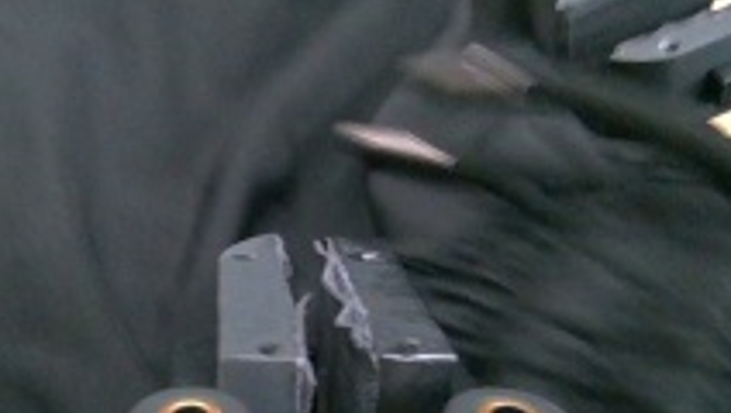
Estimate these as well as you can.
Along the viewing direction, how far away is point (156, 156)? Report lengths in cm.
approximately 18.0 centimeters

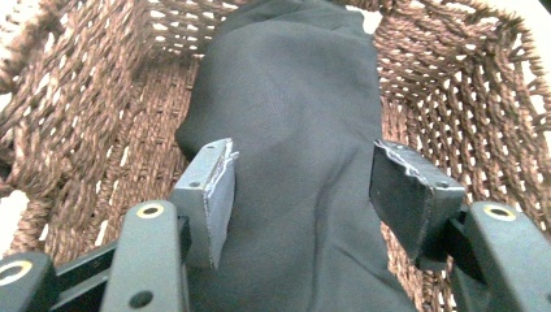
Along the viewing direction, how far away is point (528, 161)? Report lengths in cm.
approximately 18.6 centimeters

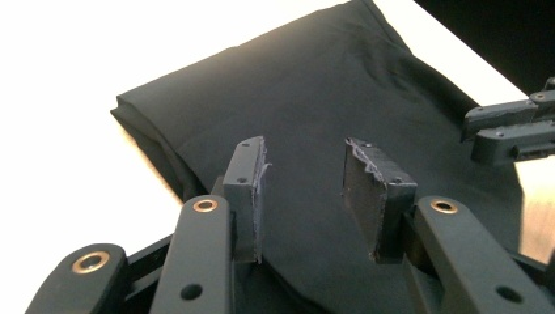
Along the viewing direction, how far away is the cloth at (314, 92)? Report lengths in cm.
approximately 27.0 centimeters

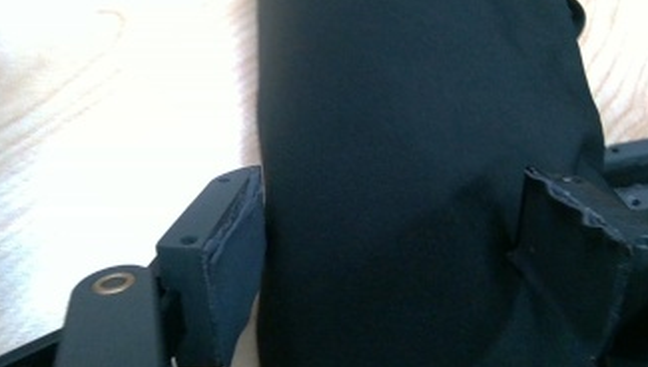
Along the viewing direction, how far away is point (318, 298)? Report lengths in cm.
approximately 11.2 centimeters

